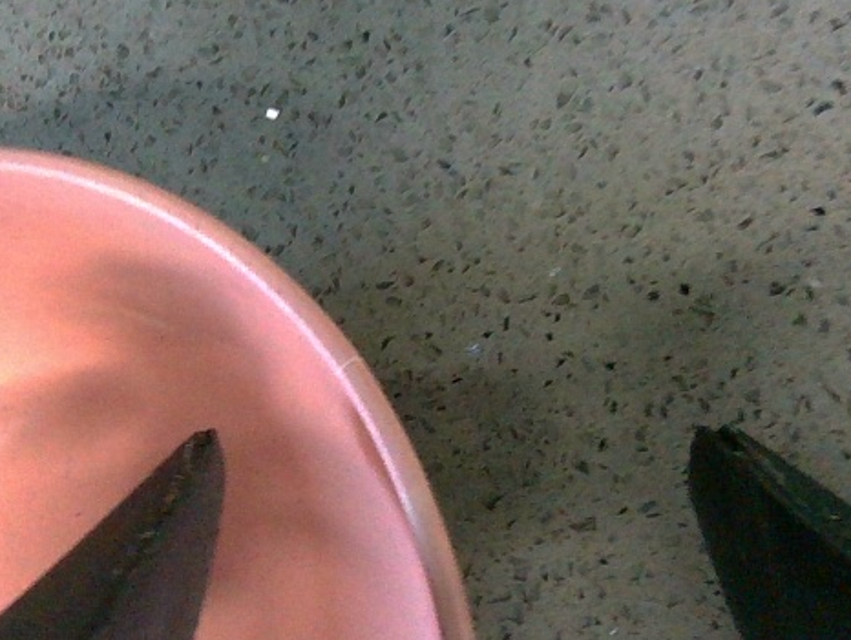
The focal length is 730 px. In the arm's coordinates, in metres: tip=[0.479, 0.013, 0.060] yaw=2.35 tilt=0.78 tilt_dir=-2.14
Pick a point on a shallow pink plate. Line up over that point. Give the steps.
Shallow pink plate: pixel (17, 324)
Going straight down, the gripper lands at: (430, 446)
Offset right in the picture ≈ -0.072 m
Offset up in the picture ≈ 0.019 m
Picture right, in the arm's axes = (cos(yaw), sin(yaw)) = (cos(2.35), sin(2.35)) = (-0.703, 0.711)
Picture up, in the arm's axes = (-sin(yaw), cos(yaw)) = (-0.711, -0.703)
Move = offset right × picture right + offset up × picture up = -0.072 × (-0.703, 0.711) + 0.019 × (-0.711, -0.703) = (0.037, -0.065) m
Goal = tip + move = (0.479, 0.013) + (0.037, -0.065) = (0.516, -0.052) m
Distance to move = √(0.037² + (-0.065)²) = 0.075 m
Lined up before moving (within 0.02 m)? 0.075 ≥ 0.02, so no
